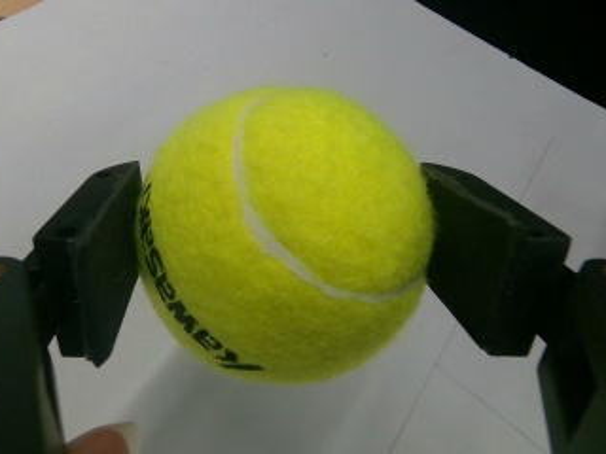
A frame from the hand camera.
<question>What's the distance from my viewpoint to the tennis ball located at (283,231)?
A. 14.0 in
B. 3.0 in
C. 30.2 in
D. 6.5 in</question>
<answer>B</answer>
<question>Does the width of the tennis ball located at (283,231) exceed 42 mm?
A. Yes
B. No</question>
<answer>A</answer>
